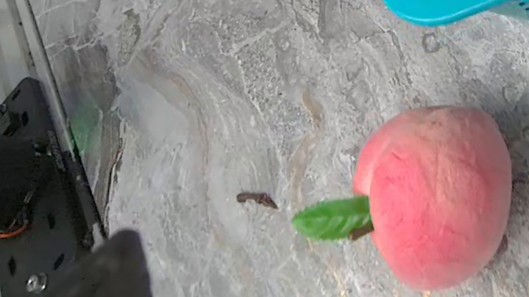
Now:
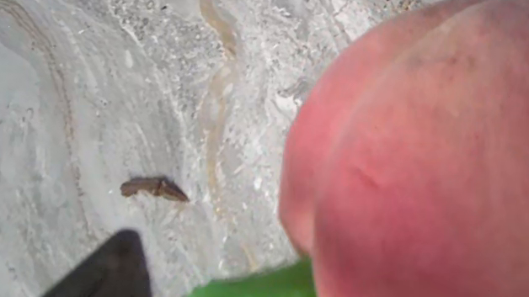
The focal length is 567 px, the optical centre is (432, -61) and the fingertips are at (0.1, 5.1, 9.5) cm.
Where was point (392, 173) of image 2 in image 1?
[407, 156]
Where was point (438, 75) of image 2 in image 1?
[427, 126]
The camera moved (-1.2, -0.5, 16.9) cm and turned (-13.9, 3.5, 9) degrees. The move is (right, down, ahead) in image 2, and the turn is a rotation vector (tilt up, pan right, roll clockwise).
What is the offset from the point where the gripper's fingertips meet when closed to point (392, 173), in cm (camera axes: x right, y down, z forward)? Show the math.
Same point in image 1: (407, 156)
Lens distortion: small, but non-square pixels can throw off triangulation
Depth by eye ≈ 9.0 cm
Right of the camera ≈ -0.6 cm
Down from the camera ≈ 3.5 cm
Offset = (right, down, depth) - fingertips = (-0.6, 3.5, 9.0) - (0.1, 5.1, 9.5) = (-0.7, -1.6, -0.5) cm
Between the fingers? maybe
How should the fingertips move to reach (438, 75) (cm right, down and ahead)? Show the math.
Same point in image 1: (427, 126)
Lens distortion: small, but non-square pixels can throw off triangulation
Depth by eye ≈ 9.4 cm
Right of the camera = (x - centre x) * depth / focal length = (438 - 432) * 9.4 / 567 = 0.1 cm
Down from the camera = (y - centre y) * depth / focal length = (75 - (-61)) * 9.4 / 567 = 2.3 cm
Offset = (right, down, depth) - fingertips = (0.1, 2.3, 9.4) - (0.1, 5.1, 9.5) = (0.0, -2.8, -0.1) cm
Between the fingers? no
